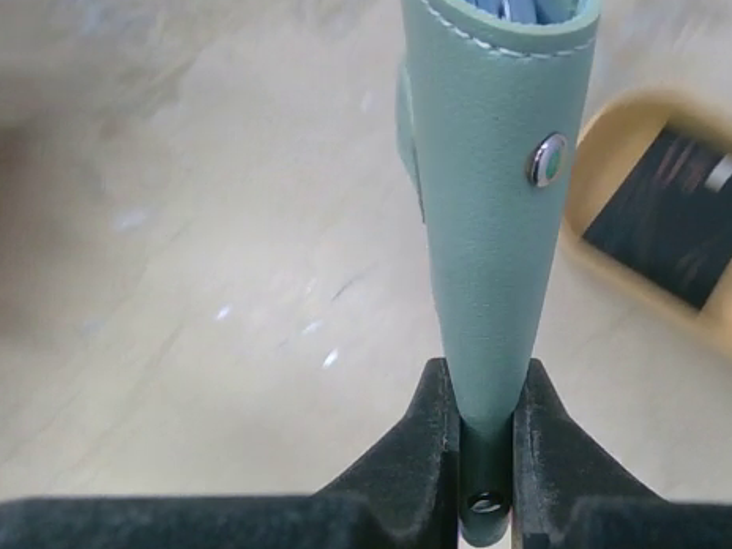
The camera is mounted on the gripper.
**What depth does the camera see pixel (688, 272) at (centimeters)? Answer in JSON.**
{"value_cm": 33.2}

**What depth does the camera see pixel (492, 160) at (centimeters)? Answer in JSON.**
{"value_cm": 7.9}

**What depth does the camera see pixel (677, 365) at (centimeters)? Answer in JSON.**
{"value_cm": 34.9}

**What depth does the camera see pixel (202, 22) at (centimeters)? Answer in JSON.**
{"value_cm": 47.1}

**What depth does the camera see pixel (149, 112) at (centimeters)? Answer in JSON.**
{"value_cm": 46.3}

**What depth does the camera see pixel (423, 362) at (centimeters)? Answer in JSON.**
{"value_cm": 38.4}

